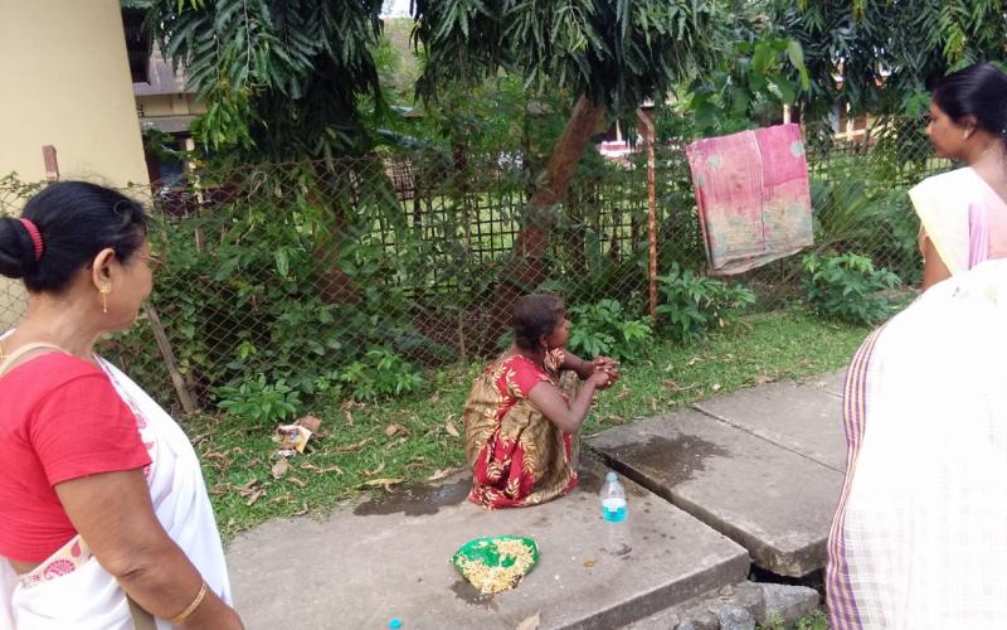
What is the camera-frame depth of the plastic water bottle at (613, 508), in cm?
299.6
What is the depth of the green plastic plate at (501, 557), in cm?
289.8
